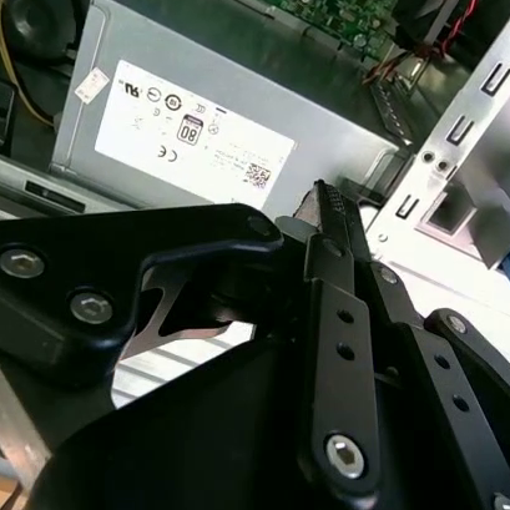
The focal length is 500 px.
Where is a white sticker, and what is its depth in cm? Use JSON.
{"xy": [165, 131], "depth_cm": 20.9}
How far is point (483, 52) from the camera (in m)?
0.179
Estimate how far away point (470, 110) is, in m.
0.186
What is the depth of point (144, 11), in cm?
19.0
